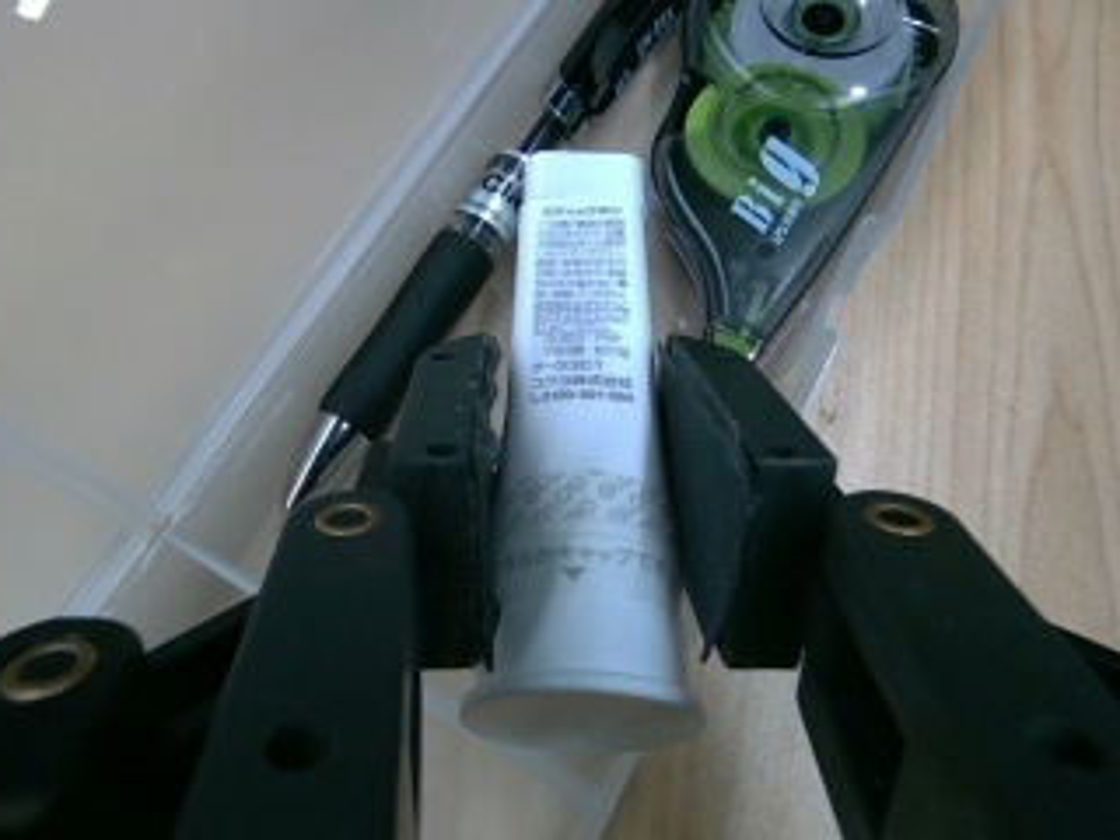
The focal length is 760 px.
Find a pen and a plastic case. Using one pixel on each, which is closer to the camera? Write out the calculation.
Pen: at (449, 271), depth ~ 13.3 cm
Plastic case: at (124, 190), depth ~ 15.4 cm
Depths: 13.3 < 15.4
Closer: pen
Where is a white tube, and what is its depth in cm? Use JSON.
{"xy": [582, 691], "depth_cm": 7.9}
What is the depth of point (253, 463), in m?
0.132
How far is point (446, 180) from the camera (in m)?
0.147
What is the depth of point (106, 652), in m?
0.061
